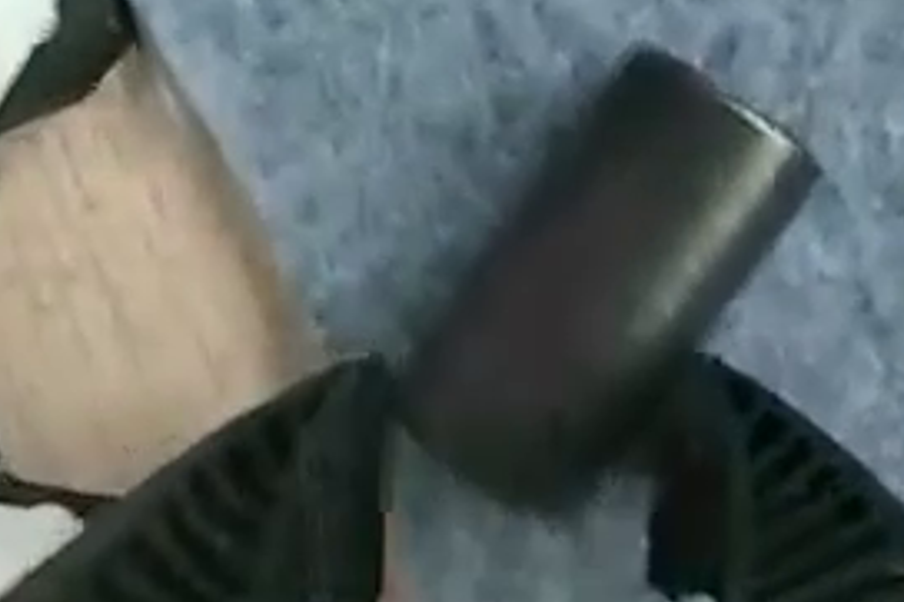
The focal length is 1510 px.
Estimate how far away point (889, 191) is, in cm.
13.0
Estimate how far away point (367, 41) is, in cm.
13.5
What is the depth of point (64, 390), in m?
0.140
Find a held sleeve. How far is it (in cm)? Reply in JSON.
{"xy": [603, 267], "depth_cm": 12.3}
